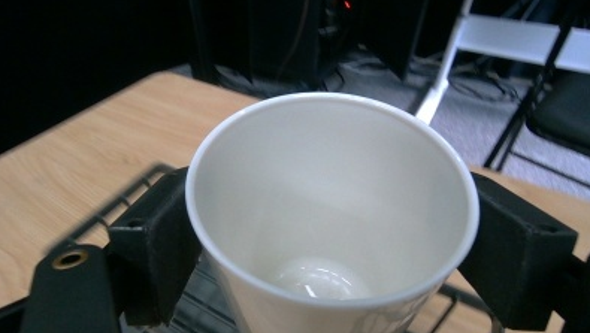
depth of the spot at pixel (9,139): 0.90 metres
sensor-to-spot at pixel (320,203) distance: 0.13 metres
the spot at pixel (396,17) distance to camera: 1.60 metres
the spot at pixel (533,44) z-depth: 1.50 metres
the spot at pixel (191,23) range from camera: 1.27 metres
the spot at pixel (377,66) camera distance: 1.95 metres
